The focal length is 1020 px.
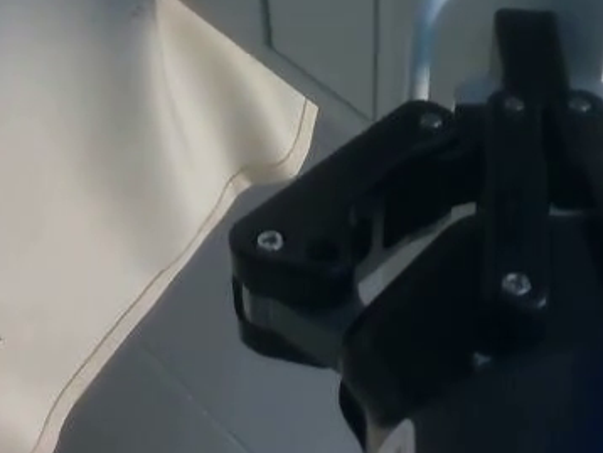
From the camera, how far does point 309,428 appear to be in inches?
53.43

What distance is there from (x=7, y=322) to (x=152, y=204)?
11.4cm

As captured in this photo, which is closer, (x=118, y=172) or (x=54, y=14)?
(x=54, y=14)

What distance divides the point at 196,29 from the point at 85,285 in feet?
0.619

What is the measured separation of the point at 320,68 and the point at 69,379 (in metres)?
0.342

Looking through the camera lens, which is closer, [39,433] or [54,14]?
[54,14]

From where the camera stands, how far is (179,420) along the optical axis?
56.92 inches

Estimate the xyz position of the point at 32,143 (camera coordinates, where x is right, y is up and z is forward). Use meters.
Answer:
(-0.148, 0.046, 0.586)

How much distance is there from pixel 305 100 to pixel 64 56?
0.196 metres

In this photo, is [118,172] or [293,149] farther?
[293,149]

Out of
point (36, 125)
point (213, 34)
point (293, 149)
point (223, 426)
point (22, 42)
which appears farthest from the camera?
point (223, 426)

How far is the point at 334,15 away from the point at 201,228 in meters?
0.295

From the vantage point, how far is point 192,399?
1.446 m

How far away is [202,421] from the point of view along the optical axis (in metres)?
1.430

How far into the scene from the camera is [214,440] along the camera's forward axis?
1.414 m

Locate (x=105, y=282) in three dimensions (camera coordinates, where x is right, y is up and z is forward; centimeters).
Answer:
(-13.0, -3.7, 69.9)

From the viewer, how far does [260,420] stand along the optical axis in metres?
1.391

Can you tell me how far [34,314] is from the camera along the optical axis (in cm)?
67.1

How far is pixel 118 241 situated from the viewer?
68.3 centimetres

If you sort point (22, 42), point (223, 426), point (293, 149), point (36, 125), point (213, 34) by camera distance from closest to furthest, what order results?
1. point (22, 42)
2. point (36, 125)
3. point (213, 34)
4. point (293, 149)
5. point (223, 426)

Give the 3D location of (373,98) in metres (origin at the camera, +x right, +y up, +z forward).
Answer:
(0.034, 0.060, 0.480)

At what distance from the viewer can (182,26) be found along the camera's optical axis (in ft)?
1.980

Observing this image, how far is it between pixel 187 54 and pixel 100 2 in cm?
7.9
